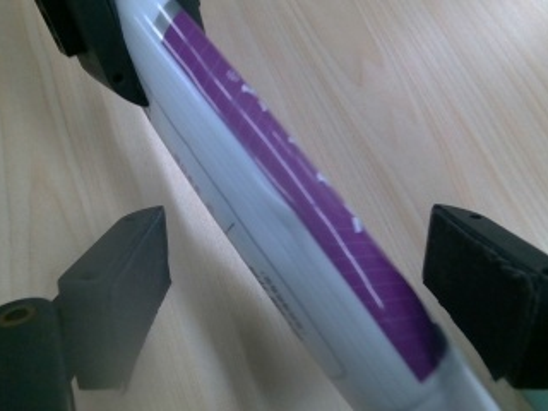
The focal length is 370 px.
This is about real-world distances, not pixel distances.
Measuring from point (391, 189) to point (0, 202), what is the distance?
0.172 metres

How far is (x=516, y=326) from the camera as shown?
0.232 feet

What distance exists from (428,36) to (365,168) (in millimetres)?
118

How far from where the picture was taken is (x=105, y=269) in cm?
6.6

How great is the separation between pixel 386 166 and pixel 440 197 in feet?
0.106

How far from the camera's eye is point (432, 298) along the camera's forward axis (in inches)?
6.67

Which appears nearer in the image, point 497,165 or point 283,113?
point 283,113

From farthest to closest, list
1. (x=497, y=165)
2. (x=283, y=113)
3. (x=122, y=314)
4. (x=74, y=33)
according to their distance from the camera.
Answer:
(x=497, y=165), (x=283, y=113), (x=74, y=33), (x=122, y=314)

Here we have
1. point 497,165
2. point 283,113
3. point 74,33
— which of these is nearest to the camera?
point 74,33

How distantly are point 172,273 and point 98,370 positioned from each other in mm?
81

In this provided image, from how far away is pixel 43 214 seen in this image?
0.466ft

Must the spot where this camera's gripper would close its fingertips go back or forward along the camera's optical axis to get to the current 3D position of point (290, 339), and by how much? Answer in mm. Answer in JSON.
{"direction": "forward", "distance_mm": 36}

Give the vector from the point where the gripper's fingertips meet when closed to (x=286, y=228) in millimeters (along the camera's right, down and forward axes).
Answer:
(-3, -3, -28)

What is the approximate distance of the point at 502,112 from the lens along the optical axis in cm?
23.0

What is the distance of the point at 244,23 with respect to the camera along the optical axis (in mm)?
208

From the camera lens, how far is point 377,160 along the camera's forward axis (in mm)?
193

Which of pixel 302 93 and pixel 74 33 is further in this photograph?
pixel 302 93

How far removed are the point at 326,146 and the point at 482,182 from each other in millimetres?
89

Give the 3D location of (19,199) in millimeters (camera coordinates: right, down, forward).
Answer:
(-100, -2, 142)

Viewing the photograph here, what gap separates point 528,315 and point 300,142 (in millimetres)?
132

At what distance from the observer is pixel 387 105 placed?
0.209 m

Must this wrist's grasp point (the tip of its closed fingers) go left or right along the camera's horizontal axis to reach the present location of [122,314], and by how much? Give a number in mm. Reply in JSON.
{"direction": "left", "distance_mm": 34}

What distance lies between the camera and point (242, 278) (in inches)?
6.01

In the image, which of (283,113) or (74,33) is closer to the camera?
(74,33)

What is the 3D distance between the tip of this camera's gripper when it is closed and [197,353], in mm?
63

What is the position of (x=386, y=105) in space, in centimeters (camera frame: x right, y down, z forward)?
(6.3, -5.6, 20.9)

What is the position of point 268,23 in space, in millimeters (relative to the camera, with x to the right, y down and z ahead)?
(-3, -105, 213)
